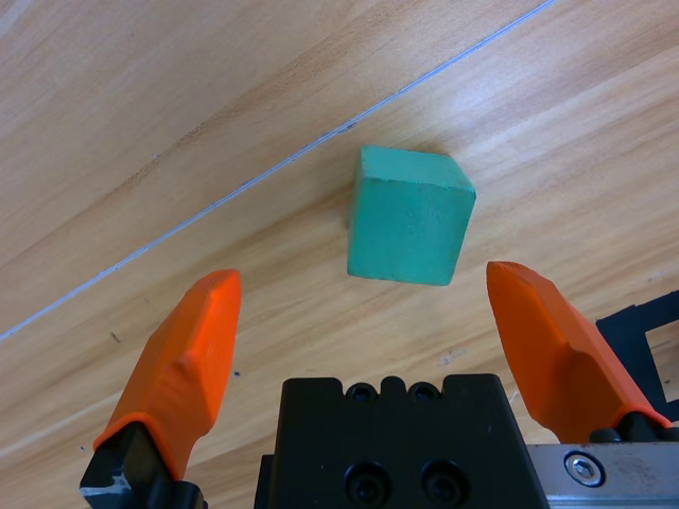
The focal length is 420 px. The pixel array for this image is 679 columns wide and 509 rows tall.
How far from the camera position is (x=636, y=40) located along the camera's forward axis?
15.4 centimetres

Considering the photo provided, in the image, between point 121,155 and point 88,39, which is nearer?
point 88,39

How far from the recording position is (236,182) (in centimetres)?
18.5

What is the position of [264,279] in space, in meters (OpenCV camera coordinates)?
(-0.037, 0.011, 0.211)

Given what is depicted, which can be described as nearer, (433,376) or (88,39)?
(88,39)

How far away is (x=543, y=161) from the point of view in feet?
0.581

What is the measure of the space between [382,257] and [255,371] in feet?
0.419

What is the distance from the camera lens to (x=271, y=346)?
23.3cm

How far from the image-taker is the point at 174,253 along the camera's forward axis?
0.670 feet

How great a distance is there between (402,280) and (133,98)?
13.1 centimetres

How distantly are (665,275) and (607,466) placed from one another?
0.183 metres

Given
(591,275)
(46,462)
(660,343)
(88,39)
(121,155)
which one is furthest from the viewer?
(46,462)

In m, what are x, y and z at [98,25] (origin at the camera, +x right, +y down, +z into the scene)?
(-0.090, -0.087, 0.155)

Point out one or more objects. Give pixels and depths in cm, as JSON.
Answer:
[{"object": "teal-green cube", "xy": [408, 216], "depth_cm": 14.7}]

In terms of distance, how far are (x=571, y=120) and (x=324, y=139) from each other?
0.101 metres

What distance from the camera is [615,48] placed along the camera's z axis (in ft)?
0.508

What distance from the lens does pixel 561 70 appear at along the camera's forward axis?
0.159 meters

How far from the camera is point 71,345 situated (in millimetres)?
236
